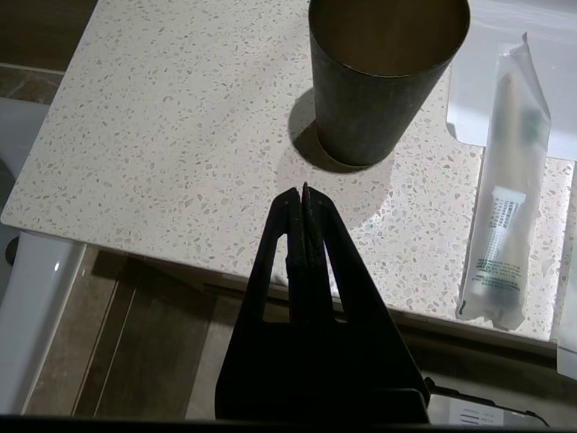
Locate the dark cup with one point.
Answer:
(386,78)

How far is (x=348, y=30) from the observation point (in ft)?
0.74

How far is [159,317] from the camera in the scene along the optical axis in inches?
31.37

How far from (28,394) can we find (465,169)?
61.4 cm

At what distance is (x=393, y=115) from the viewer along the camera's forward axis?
21.9 centimetres

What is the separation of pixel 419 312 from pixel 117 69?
0.31 meters

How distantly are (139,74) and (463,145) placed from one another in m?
0.27

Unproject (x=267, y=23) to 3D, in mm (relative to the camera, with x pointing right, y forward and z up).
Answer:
(-19, 341, 169)

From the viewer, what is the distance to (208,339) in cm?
134.3

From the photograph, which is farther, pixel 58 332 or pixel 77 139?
pixel 58 332

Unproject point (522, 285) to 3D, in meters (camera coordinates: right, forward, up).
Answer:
(0.145, 0.248, -0.043)

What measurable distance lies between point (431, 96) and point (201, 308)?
100.4 centimetres

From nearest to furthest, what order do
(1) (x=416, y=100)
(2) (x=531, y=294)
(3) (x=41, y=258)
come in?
1. (1) (x=416, y=100)
2. (2) (x=531, y=294)
3. (3) (x=41, y=258)

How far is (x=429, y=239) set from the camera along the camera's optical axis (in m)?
0.28

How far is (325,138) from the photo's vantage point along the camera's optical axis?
0.28m

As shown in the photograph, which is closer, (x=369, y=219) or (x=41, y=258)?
(x=369, y=219)

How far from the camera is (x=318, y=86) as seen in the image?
0.750 ft

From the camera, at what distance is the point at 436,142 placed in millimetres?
299
